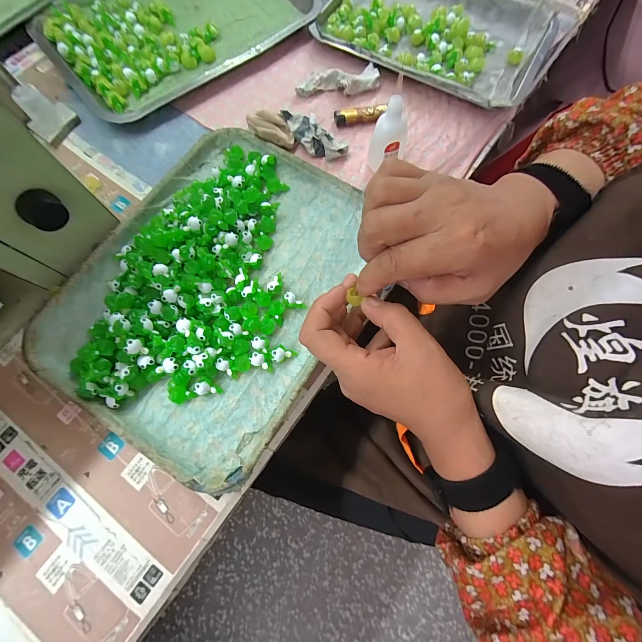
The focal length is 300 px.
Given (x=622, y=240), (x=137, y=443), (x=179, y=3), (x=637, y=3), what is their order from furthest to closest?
(x=637, y=3), (x=179, y=3), (x=137, y=443), (x=622, y=240)

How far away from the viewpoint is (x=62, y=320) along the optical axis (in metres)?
0.309

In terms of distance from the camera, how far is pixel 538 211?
213 millimetres

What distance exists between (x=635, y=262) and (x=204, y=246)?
342 millimetres

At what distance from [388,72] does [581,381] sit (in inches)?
17.24

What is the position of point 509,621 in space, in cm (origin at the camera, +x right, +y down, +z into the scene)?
(12.6, 20.0, 20.2)

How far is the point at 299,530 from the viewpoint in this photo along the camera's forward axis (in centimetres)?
93.4

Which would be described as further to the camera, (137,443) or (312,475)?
(312,475)

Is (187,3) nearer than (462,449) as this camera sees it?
No

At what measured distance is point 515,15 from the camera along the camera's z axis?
43.1 cm

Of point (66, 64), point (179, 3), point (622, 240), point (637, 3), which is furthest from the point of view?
point (637, 3)

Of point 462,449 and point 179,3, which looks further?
point 179,3

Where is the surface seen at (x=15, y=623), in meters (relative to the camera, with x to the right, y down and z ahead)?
(-0.254, 0.252, 0.253)

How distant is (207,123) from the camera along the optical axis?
0.404 metres

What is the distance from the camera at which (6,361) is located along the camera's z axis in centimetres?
30.9

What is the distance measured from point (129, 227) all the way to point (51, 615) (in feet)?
1.172

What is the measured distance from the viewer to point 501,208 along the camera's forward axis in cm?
20.1

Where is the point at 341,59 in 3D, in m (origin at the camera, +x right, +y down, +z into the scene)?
(0.029, -0.361, 0.419)

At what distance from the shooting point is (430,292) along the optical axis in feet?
0.734

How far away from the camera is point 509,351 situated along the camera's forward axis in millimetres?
259

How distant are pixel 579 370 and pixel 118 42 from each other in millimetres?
637

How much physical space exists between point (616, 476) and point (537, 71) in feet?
1.702

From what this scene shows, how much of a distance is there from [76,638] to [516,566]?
348 mm
